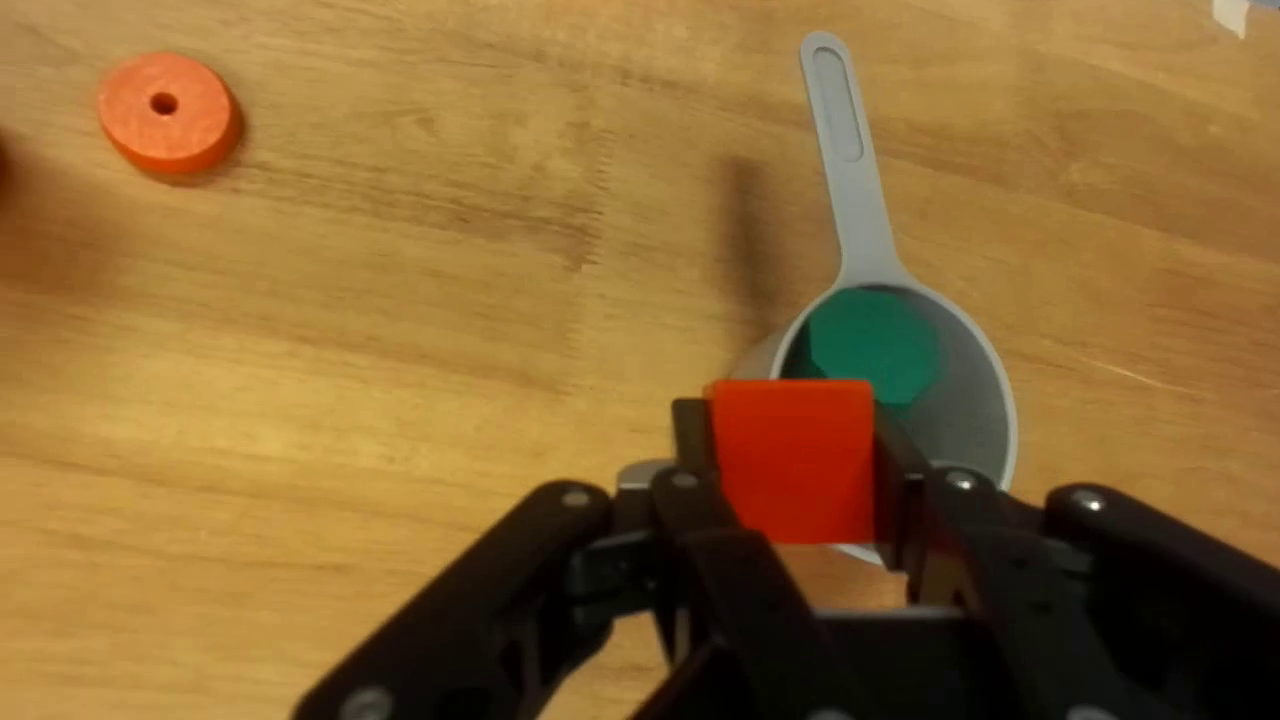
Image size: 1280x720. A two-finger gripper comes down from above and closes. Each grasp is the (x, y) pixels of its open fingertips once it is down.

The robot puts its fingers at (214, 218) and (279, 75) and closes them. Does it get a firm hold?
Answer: No

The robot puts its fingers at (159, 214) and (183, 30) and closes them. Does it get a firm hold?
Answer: Yes

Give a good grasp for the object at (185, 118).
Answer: [[74, 165], [265, 82]]

